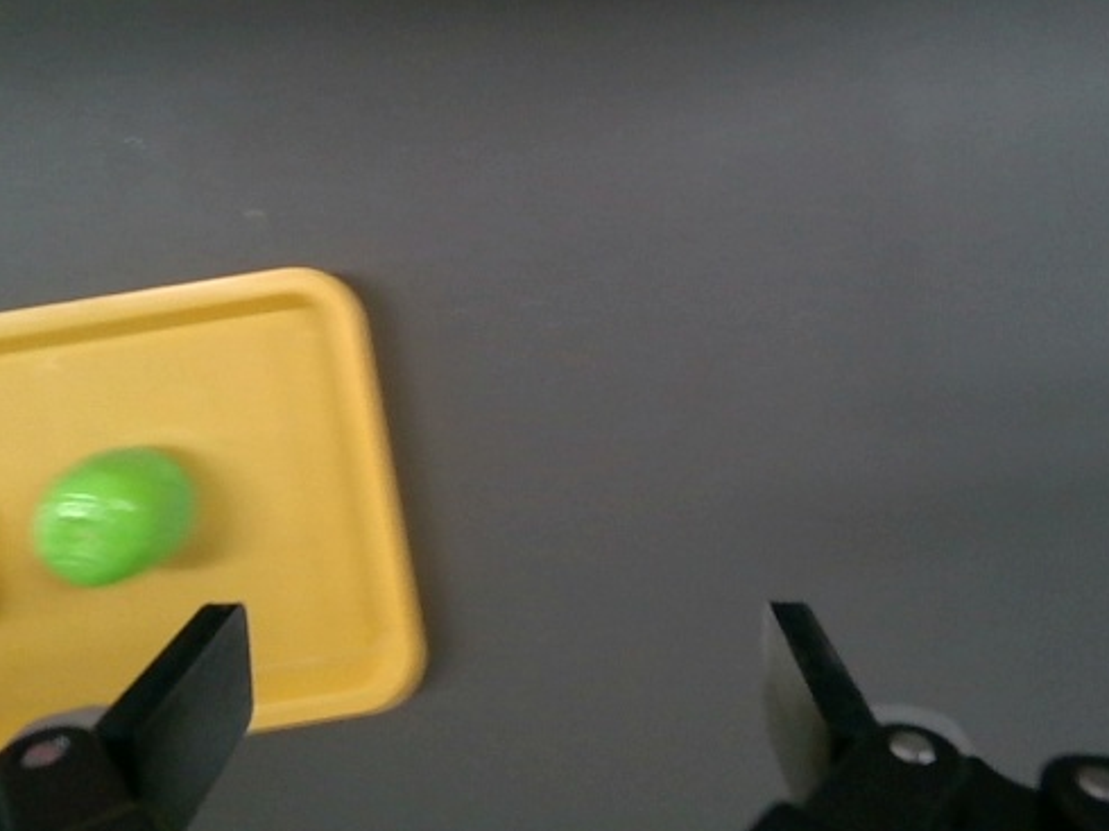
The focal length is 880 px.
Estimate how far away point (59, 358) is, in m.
0.524
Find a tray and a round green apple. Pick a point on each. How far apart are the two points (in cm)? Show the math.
Tray: pixel (236, 372), depth ≈ 52.7 cm
Round green apple: pixel (116, 515), depth ≈ 46.7 cm
Difference across the image ≈ 8.6 cm
Depth difference = 52.7 − 46.7 = 6.0 cm
Total distance = √(difference across the image² + depth difference²) = √(8.6² + 6.0²) = 10.5 cm
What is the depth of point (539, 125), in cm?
52.4
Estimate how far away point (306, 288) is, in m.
0.500
